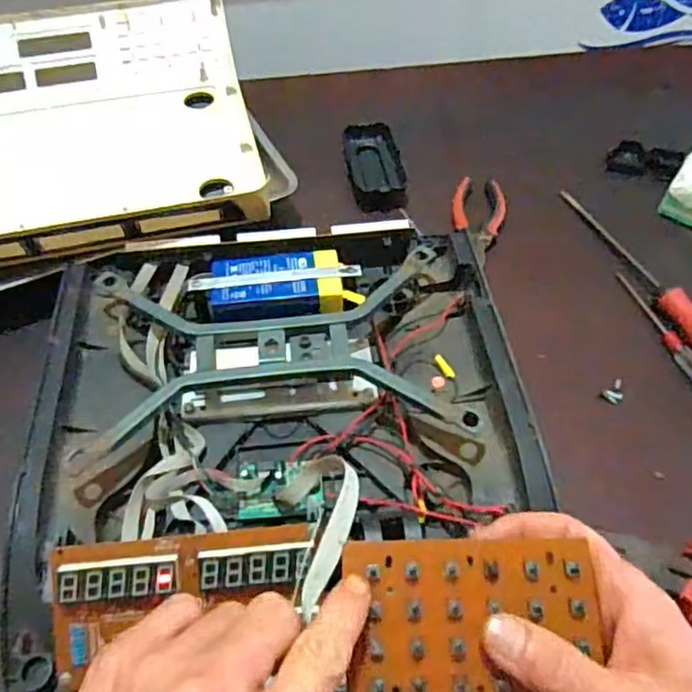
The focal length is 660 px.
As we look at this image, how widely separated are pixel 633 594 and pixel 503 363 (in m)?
0.19

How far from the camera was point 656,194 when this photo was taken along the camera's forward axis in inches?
25.24

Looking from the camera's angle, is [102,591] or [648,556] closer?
[102,591]

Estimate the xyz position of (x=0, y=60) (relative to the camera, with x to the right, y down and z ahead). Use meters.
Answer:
(-0.383, -0.316, 0.684)

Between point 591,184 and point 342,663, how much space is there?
54.8 centimetres

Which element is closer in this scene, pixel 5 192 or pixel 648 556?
pixel 648 556

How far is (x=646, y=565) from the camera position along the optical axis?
42.6 cm

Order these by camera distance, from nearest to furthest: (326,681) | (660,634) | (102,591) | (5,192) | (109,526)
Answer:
(326,681) < (660,634) < (102,591) < (109,526) < (5,192)

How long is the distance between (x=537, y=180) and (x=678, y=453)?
299 mm

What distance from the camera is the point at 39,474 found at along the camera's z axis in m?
0.41

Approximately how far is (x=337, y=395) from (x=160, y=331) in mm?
144

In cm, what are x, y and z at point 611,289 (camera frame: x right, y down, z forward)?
(22.6, -5.0, 57.1)

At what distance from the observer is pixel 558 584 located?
0.31m

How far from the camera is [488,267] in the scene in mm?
582

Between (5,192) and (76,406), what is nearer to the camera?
(76,406)

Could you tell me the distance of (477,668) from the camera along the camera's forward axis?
0.986 feet

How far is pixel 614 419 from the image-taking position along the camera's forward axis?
19.79 inches

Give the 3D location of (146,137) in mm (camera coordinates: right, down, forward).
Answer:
(-208, -218, 658)

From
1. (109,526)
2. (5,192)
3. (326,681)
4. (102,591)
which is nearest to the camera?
(326,681)

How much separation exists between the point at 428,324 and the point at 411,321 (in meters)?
0.01

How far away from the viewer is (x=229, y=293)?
0.49m

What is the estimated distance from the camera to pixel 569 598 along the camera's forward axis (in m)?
0.31

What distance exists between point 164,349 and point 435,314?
20.8cm
